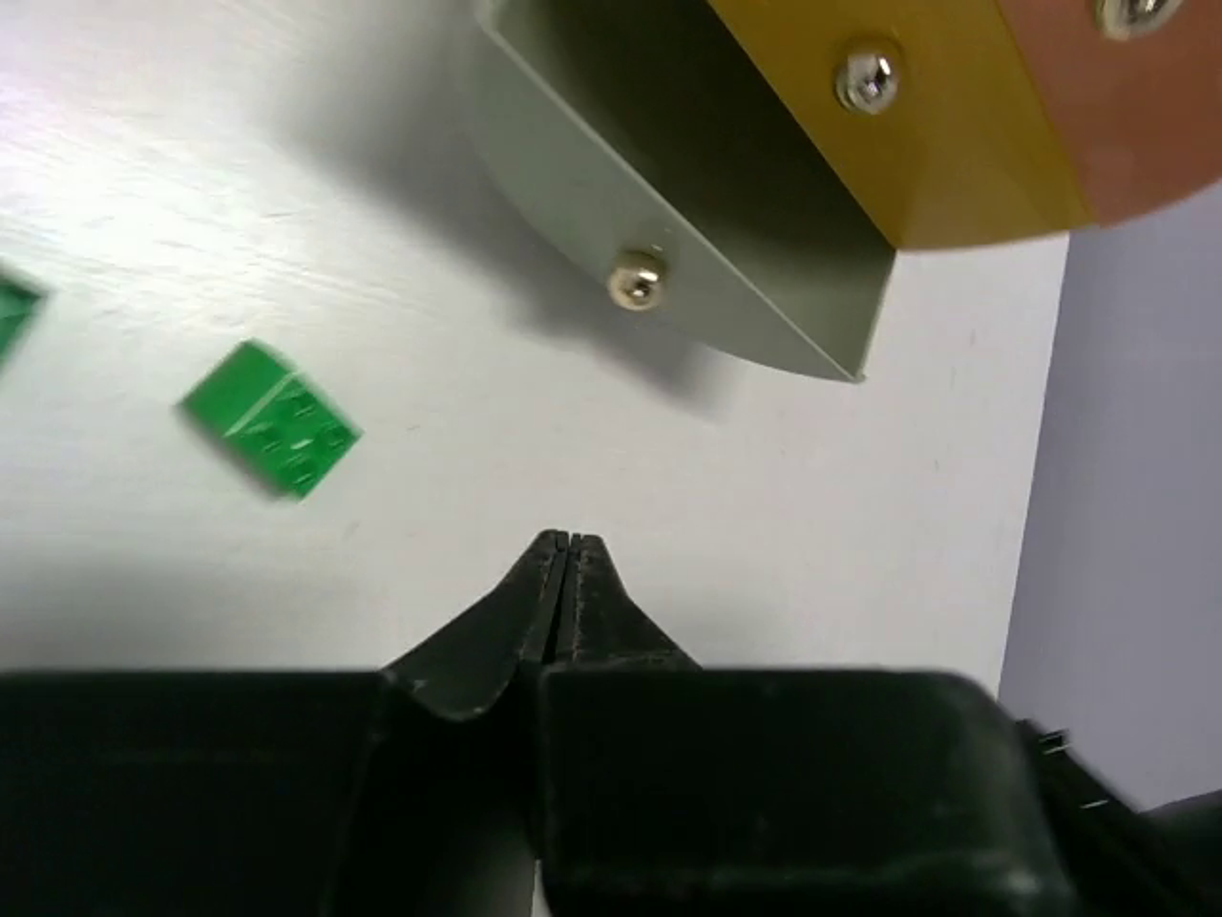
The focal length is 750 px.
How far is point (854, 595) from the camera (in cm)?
52.3
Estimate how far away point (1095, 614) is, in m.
0.698
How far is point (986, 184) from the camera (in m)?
0.281
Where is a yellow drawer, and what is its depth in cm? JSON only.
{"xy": [961, 163], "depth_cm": 27.4}
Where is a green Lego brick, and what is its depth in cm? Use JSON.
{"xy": [256, 402], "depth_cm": 24.4}
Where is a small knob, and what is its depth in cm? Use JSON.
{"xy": [638, 276], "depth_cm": 28.5}
